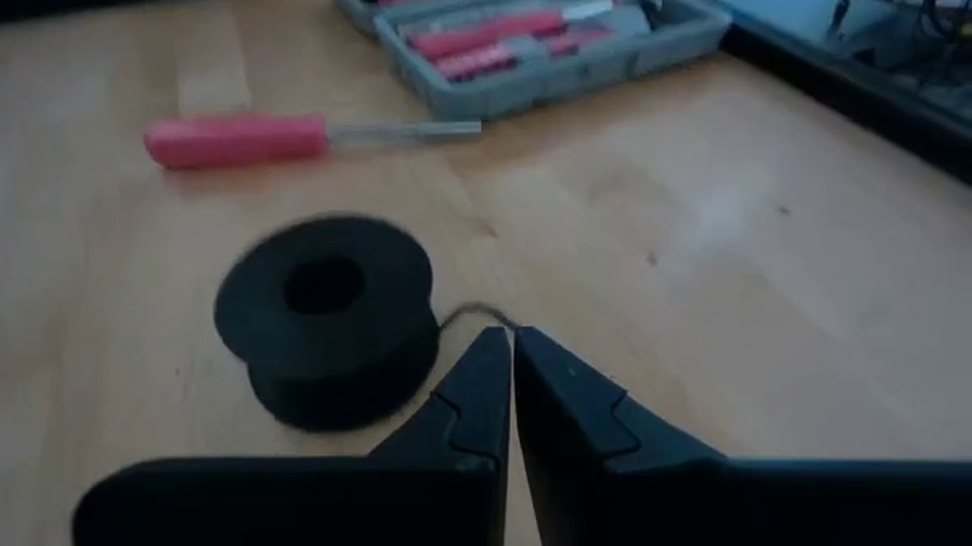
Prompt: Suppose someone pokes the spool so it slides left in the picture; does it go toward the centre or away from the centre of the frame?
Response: Away from the centre

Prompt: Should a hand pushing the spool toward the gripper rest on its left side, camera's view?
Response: Yes

